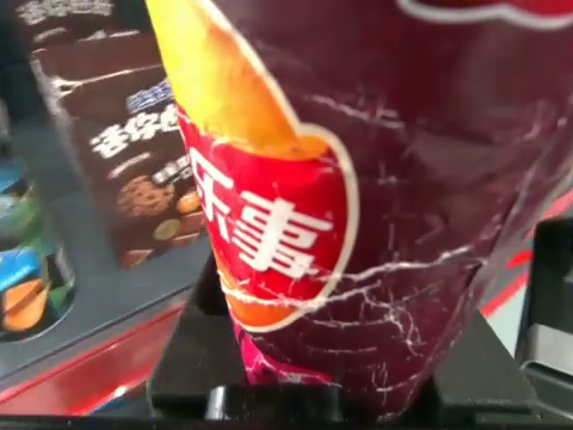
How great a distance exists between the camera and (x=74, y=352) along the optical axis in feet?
0.772

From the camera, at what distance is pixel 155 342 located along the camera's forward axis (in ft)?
0.852

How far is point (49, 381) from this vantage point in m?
0.224

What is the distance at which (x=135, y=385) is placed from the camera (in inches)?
9.95
